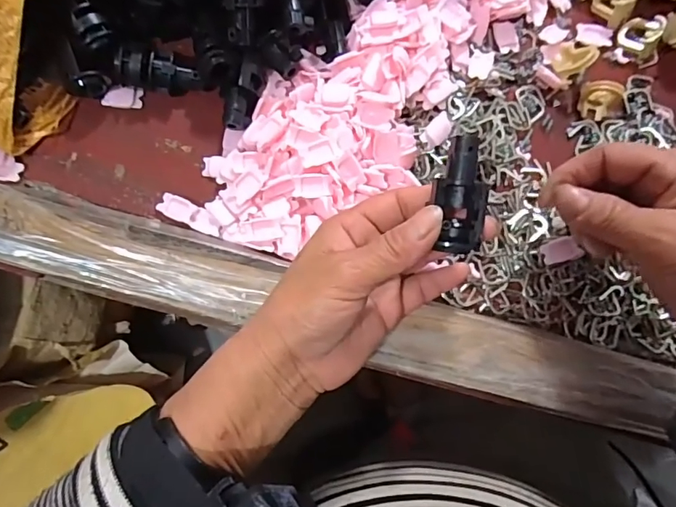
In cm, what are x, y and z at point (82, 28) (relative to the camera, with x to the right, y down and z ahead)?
(-14.7, -12.9, 26.2)

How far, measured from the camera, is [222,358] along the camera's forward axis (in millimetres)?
225

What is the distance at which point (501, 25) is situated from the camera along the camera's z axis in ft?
1.06

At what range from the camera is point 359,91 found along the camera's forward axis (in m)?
0.28

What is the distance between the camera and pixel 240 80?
27.7 centimetres

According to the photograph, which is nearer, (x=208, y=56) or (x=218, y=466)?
(x=218, y=466)

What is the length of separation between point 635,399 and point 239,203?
258 mm

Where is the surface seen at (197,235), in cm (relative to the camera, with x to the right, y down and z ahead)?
(-8.5, -1.1, 27.9)

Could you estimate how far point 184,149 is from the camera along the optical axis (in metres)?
0.29

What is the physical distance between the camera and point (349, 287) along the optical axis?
210mm

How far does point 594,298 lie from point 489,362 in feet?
0.27

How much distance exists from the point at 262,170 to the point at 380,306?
4.26 inches

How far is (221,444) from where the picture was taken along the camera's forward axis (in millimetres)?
216

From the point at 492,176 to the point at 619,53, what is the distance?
0.13 metres

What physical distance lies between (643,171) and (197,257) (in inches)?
9.07

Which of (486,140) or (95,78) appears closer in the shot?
(95,78)

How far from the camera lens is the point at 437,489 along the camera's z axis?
30.0 cm

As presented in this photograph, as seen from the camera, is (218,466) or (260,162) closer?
(218,466)

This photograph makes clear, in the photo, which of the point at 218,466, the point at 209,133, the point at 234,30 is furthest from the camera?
the point at 209,133

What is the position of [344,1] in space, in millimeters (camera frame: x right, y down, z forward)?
(4, -163, 309)

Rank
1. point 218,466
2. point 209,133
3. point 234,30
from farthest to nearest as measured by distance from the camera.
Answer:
point 209,133, point 234,30, point 218,466

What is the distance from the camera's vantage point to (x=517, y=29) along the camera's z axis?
13.02 inches

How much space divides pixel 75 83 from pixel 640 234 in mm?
309
